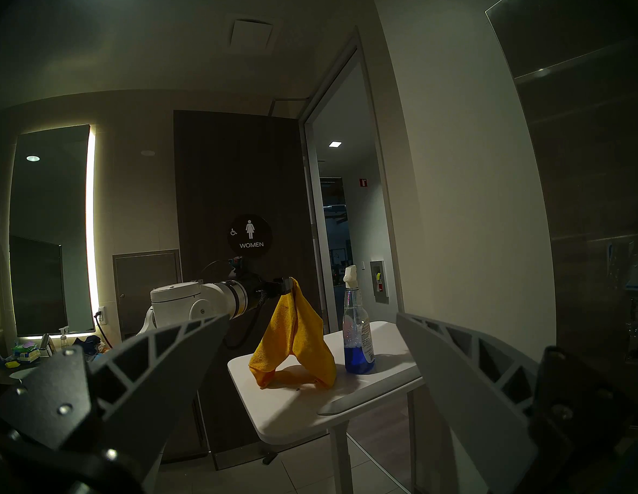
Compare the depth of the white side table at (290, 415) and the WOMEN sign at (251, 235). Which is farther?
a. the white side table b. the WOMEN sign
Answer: b
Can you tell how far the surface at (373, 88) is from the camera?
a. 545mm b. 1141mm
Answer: b
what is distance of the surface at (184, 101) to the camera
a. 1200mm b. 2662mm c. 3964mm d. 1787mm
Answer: d
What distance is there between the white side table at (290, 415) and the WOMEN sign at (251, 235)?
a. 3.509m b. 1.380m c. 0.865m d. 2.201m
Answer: b
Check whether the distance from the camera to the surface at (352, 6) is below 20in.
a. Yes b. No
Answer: b
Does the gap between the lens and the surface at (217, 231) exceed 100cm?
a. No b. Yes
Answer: b
